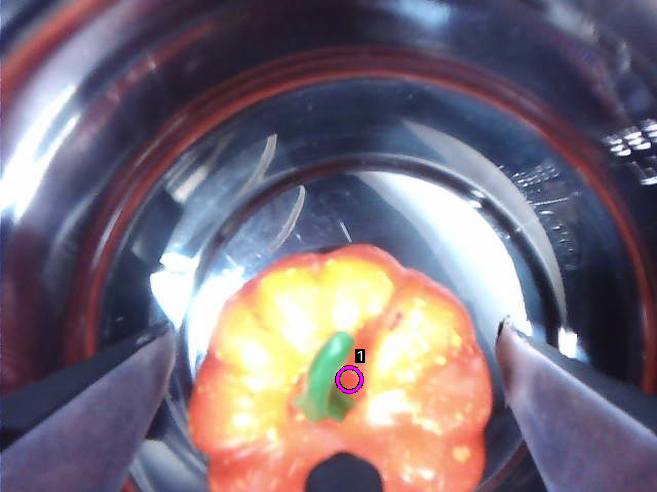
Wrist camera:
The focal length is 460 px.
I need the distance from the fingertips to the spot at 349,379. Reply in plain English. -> The spot at 349,379 is located 3.2 centimetres from the end effector's fingertips.
